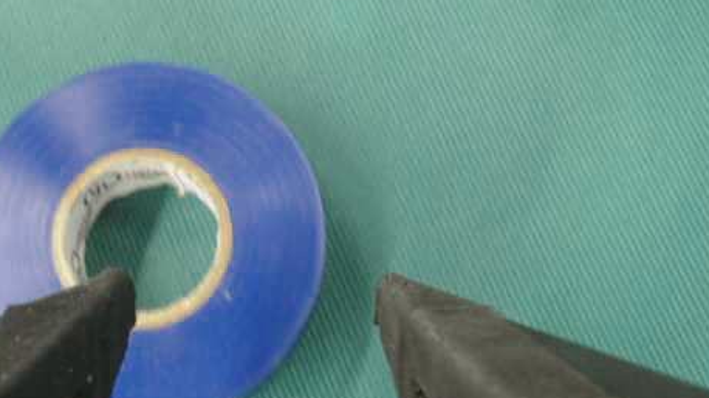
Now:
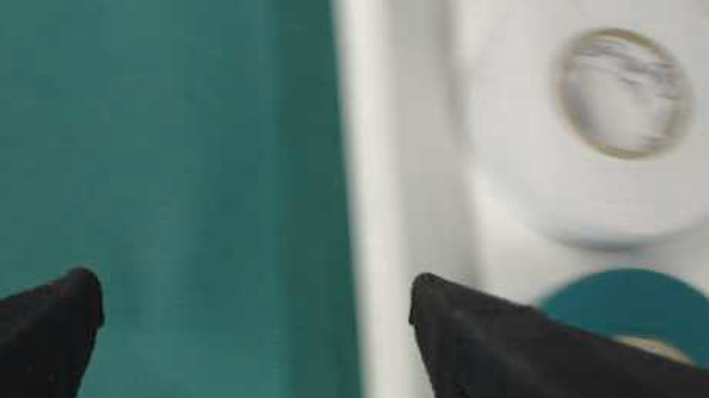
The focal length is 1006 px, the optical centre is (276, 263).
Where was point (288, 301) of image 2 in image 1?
out of view
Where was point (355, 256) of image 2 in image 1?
out of view
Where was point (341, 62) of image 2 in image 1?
out of view
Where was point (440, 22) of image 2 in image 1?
out of view
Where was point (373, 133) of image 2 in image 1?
out of view
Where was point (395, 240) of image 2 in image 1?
out of view
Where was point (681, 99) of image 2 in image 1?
out of view
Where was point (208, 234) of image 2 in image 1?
out of view
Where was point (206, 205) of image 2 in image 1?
out of view
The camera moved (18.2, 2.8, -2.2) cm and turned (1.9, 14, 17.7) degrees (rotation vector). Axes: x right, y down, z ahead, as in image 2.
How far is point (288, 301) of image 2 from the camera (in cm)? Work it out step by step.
Same point in image 1: out of view, so can't triangulate
Estimated depth ≈ 26.0 cm
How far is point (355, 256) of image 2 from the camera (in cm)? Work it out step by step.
Same point in image 1: out of view, so can't triangulate
Estimated depth ≈ 26.5 cm
